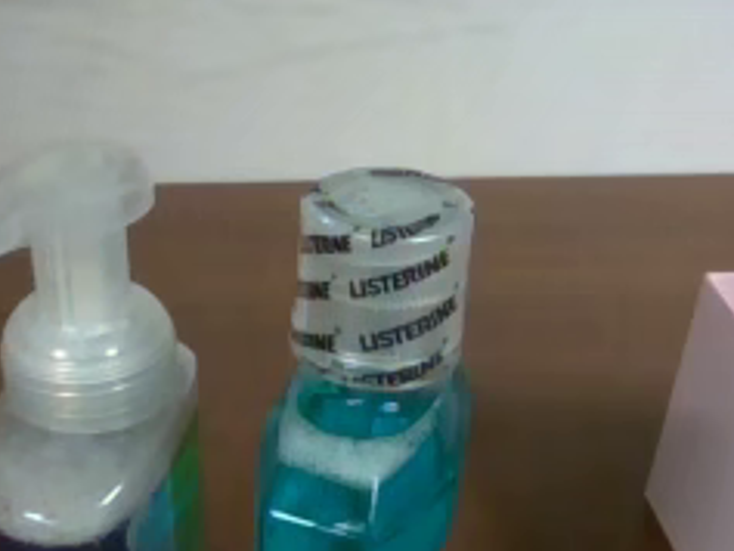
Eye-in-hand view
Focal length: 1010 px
real distance the spot at (109, 212) to the spot at (171, 125): 0.409 meters
the spot at (435, 416) distance to camera: 0.192 meters
range to the spot at (515, 156): 0.647 meters
lens-to-spot at (689, 385) distance: 0.354 meters
estimated 3D distance, the spot at (435, 416) to the spot at (441, 487): 0.015 meters
the spot at (441, 487) depth from viewpoint: 0.196 meters
the spot at (240, 156) distance to camera: 0.617 meters
